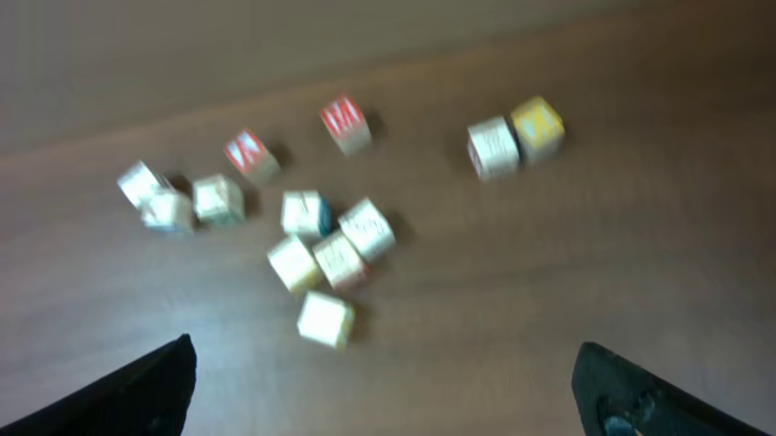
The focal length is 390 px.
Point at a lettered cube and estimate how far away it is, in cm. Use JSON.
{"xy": [341, 114], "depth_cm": 34.8}
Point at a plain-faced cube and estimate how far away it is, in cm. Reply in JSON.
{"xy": [365, 225], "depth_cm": 30.8}
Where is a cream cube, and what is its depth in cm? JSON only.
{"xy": [324, 325], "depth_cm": 28.8}
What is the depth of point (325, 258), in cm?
30.4
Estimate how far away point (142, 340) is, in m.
0.339
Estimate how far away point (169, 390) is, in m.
0.084
